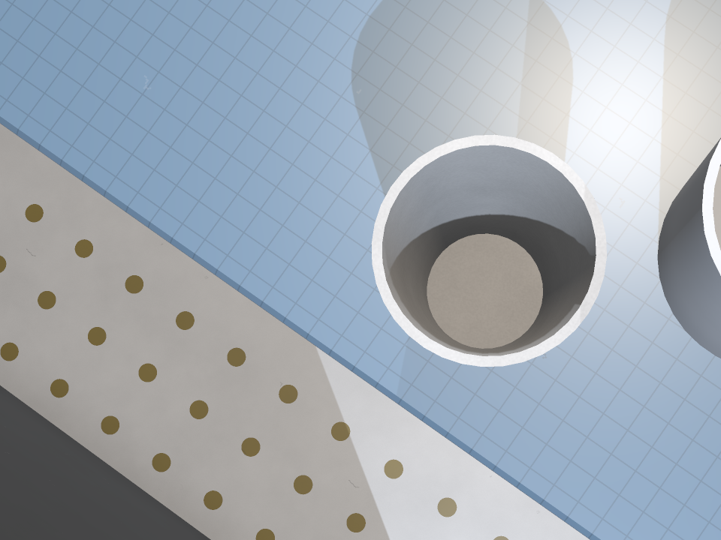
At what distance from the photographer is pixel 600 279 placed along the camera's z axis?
43.9cm

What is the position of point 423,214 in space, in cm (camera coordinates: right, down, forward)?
(2.0, -1.7, 48.7)

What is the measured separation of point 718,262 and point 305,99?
18.2cm

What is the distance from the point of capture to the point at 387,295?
0.442 meters

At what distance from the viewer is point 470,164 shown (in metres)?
0.463

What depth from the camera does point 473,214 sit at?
20.48 inches

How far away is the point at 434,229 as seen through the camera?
515 millimetres

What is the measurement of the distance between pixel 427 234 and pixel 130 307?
2.710 feet

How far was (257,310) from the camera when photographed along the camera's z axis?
1300 millimetres

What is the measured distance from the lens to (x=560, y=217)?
47.7 cm

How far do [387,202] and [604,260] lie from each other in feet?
0.208

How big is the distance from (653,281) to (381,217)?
141 millimetres

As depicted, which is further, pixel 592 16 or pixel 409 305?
pixel 592 16

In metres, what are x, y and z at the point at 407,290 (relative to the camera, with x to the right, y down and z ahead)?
(0.015, 0.006, 0.490)

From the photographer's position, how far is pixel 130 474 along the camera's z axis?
4.233ft

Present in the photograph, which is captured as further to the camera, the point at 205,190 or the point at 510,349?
the point at 205,190

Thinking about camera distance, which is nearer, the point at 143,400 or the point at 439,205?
the point at 439,205
